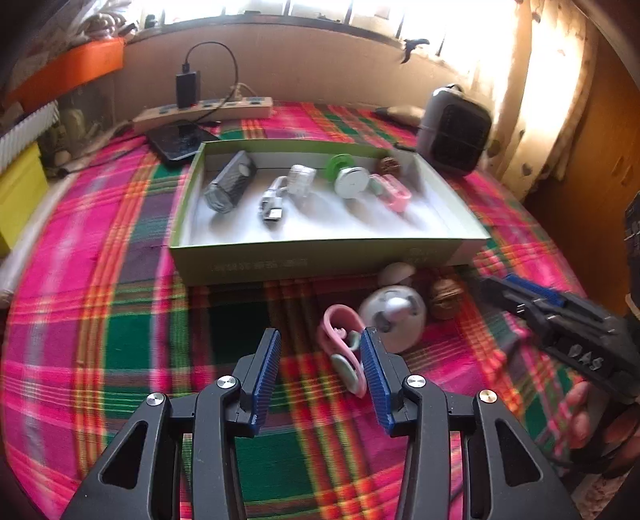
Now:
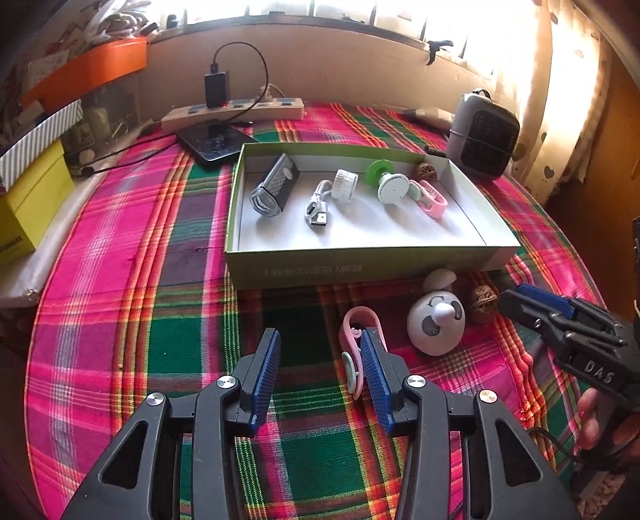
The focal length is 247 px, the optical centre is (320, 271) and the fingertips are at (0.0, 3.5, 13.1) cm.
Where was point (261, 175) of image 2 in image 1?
[218, 172]
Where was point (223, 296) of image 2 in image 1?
[174, 292]
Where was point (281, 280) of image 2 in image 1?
[228, 275]
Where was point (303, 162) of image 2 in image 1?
[262, 159]
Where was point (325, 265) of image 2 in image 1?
[273, 259]
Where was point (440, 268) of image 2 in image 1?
[397, 261]
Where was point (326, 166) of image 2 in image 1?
[286, 163]
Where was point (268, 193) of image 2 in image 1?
[221, 189]
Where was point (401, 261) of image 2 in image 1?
[357, 254]
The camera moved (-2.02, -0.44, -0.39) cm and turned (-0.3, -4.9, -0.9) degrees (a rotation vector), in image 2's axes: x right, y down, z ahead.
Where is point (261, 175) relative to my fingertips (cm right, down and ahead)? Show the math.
In image 1: (218, 172)
Lens distortion: too large to triangulate
Depth by eye ≈ 23.5 cm
Right of the camera ≈ -6.1 cm
Down from the camera ≈ -10.0 cm
Offset = (right, down, depth) - fingertips = (-6.1, -10.0, 23.5) - (0.0, 3.5, 13.1) = (-6.1, -13.5, 10.4) cm
Between the fingers? no
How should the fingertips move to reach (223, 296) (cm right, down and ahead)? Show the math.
In image 1: (174, 292)
Lens distortion: too large to triangulate
Depth by eye ≈ 15.1 cm
Right of the camera ≈ -6.3 cm
Down from the camera ≈ 1.6 cm
Offset = (right, down, depth) - fingertips = (-6.3, 1.6, 15.1) - (0.0, 3.5, 13.1) = (-6.3, -1.9, 2.0) cm
Between the fingers? no
